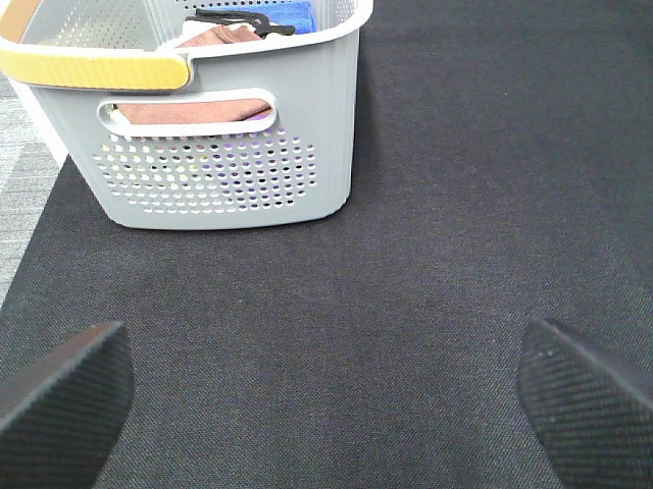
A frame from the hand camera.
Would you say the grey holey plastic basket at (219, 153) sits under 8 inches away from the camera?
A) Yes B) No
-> B
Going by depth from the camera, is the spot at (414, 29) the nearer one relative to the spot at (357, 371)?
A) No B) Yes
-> A
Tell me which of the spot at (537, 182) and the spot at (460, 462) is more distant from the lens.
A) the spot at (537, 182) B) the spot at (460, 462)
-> A
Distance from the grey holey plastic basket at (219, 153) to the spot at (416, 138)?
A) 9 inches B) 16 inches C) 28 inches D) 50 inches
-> A
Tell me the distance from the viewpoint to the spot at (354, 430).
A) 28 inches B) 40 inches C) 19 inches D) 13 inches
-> D
